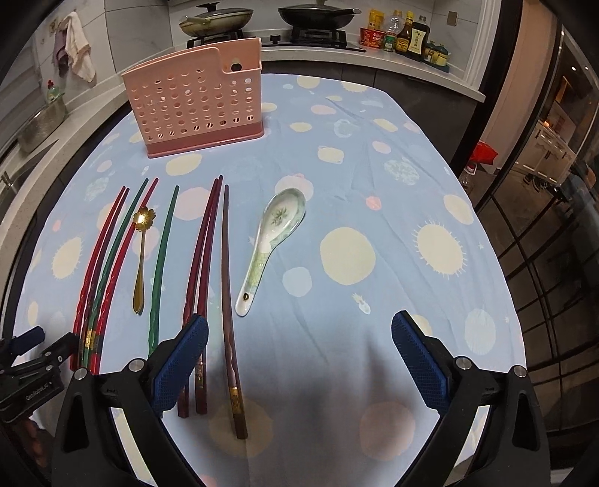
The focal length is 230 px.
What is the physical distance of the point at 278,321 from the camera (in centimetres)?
16.7

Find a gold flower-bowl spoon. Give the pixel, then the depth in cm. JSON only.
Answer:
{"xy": [141, 255], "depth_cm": 19.1}

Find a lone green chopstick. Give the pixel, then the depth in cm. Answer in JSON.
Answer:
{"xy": [163, 259], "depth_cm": 19.0}

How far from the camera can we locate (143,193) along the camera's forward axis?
235 millimetres

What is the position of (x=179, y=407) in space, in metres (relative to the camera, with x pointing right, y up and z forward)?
(-0.088, -0.113, 0.124)

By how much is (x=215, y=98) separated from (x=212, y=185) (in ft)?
0.40

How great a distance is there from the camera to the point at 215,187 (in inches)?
9.40

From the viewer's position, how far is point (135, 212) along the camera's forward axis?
219 millimetres

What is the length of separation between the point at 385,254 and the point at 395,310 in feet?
0.18

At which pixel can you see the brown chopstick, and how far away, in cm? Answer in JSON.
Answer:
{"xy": [227, 296], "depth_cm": 17.5}

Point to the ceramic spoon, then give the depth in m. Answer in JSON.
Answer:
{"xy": [275, 240], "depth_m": 0.205}

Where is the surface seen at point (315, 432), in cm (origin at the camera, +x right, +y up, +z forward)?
(1.0, -12.3, 12.4)

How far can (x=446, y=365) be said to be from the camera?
2.62 inches

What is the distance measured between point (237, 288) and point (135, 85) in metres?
0.29

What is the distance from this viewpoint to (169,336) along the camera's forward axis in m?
0.15

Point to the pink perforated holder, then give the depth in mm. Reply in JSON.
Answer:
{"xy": [197, 103], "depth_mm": 231}

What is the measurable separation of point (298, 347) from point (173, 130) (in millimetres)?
309

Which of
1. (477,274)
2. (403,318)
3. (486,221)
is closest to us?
(403,318)

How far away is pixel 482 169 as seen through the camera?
165.0 centimetres

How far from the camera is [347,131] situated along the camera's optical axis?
0.32 m

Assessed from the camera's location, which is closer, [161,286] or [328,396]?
[328,396]

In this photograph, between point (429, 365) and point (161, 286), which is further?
point (161, 286)
